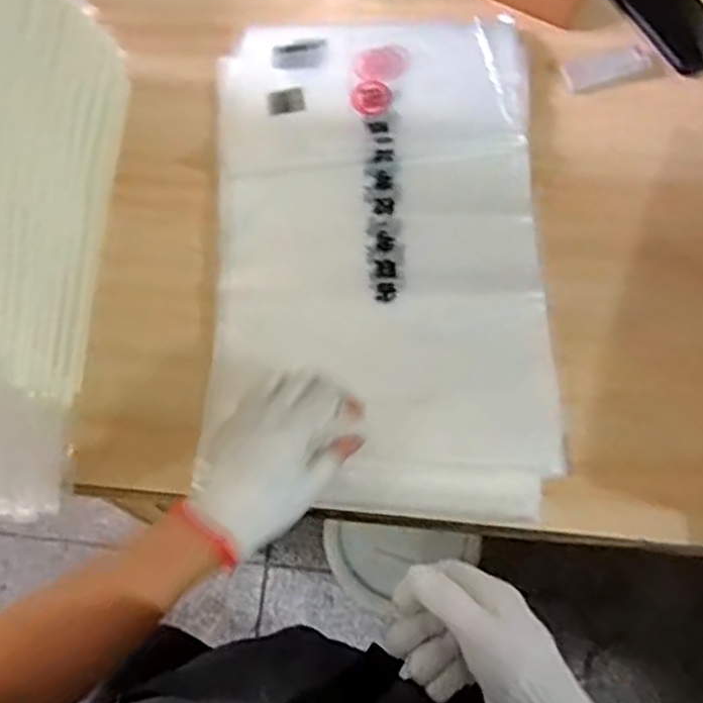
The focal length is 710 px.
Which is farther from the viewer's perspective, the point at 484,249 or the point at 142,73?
the point at 142,73

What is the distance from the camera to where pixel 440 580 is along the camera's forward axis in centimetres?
45.9

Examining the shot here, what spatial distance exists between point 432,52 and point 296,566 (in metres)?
0.973

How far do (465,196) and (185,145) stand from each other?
0.290 metres

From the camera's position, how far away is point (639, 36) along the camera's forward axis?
2.496 ft

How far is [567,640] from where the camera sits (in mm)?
1313

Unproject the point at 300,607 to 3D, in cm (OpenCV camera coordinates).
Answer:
(-9.5, 47.7, 132.6)

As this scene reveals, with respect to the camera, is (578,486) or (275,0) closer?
(578,486)

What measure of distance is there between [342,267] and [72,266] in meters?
0.236

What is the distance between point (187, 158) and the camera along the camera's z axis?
0.719 m

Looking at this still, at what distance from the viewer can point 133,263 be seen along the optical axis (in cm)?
66.2

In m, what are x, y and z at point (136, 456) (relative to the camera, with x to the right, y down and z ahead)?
(-0.184, 0.089, 0.604)

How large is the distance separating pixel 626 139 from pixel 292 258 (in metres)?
0.357

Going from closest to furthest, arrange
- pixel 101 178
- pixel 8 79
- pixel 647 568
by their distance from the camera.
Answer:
1. pixel 8 79
2. pixel 101 178
3. pixel 647 568

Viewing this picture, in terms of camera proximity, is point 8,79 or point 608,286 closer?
point 8,79

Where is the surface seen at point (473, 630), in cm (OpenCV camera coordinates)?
(7.3, 16.8, 43.0)

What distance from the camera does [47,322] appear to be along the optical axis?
543 mm

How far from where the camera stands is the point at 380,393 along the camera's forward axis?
610mm

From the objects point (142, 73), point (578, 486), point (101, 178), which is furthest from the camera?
point (142, 73)

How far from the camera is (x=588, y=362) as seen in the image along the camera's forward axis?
0.629 meters

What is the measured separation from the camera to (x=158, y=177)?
0.711 m

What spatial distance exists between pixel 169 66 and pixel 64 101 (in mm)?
203

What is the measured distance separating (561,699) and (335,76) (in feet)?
1.960
